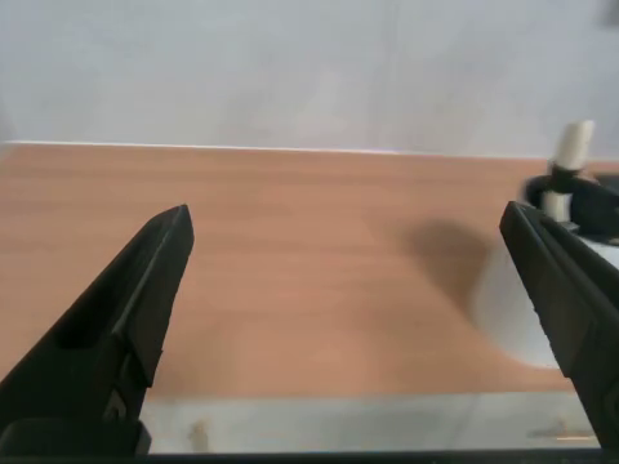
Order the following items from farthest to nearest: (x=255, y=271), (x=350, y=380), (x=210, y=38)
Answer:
(x=210, y=38), (x=255, y=271), (x=350, y=380)

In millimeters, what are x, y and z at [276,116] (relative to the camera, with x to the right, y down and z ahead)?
(-71, -253, 918)

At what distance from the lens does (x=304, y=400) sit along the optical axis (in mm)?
487

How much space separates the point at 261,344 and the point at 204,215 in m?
0.30

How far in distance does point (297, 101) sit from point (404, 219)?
353mm

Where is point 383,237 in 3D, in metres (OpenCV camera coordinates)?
(0.129, 0.010, 0.722)

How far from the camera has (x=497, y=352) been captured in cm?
54.5

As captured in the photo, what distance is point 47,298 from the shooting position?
22.81 inches

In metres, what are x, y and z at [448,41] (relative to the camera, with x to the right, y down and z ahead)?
(0.282, -0.387, 0.838)

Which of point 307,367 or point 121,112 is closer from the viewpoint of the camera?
point 307,367

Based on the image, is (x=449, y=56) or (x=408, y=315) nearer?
(x=408, y=315)

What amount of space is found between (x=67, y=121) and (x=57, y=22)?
0.659ft

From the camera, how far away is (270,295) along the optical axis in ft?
1.98

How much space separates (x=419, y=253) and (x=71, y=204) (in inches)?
24.46

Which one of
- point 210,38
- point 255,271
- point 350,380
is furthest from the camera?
point 210,38

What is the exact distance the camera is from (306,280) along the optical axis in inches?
24.83

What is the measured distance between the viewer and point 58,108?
34.54 inches

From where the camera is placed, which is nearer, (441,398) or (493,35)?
(441,398)

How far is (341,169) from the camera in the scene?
2.957ft

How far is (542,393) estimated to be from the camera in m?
0.56

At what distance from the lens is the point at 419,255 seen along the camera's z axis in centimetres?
69.0

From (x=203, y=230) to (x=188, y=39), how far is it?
15.11 inches

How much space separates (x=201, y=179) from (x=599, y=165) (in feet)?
3.15
